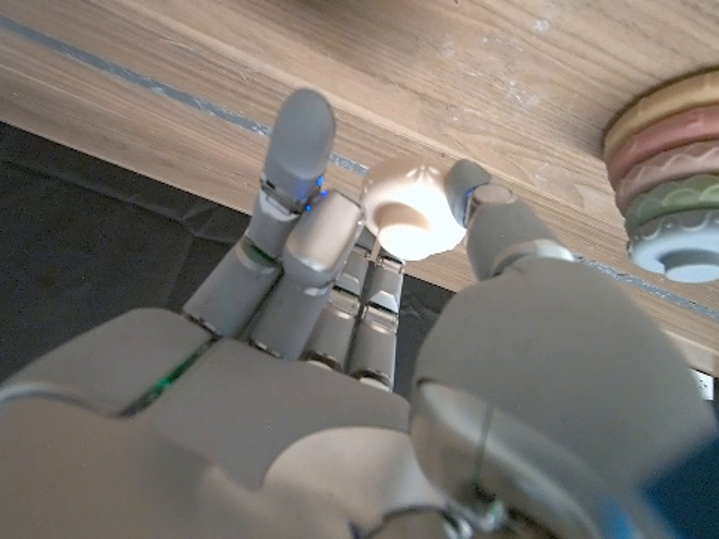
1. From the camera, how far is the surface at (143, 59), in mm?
296 millimeters
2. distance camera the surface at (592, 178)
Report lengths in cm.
29.0 centimeters
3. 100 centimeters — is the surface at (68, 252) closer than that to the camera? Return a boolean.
True
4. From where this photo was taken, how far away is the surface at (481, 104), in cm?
25.1 centimeters
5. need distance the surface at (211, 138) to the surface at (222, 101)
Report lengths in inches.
2.9 inches
